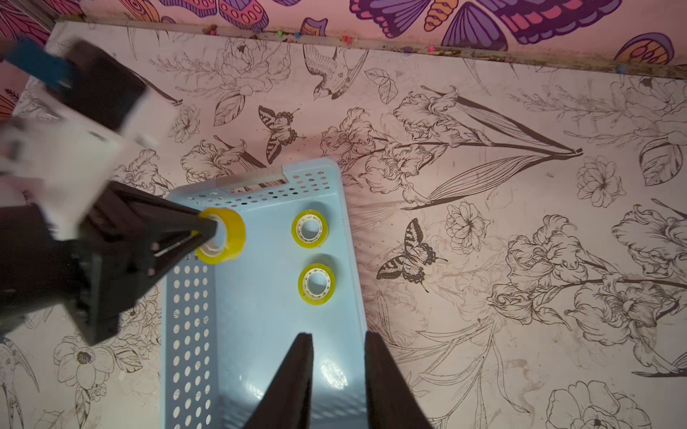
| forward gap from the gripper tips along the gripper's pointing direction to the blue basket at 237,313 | 6.8in |
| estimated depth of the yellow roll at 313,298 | 12.1in |
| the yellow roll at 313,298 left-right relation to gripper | left |
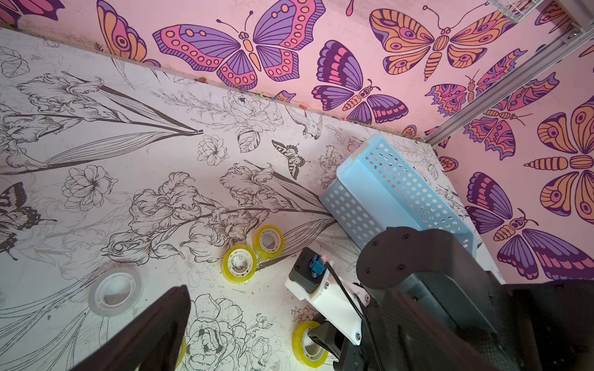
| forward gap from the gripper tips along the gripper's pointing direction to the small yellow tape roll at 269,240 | 8.0in |
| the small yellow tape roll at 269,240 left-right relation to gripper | left |
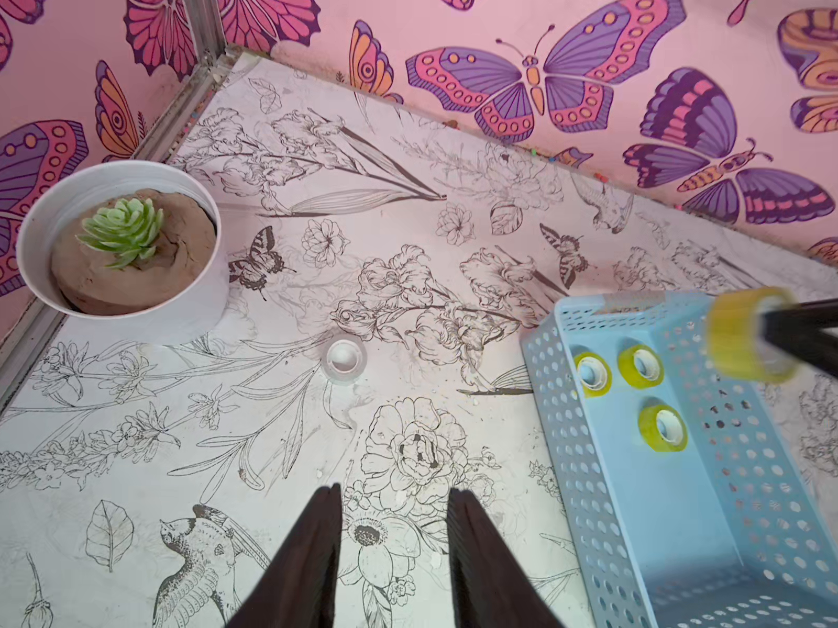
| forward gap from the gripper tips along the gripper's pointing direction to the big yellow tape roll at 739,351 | 3.3in |
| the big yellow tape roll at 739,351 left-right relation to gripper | right |
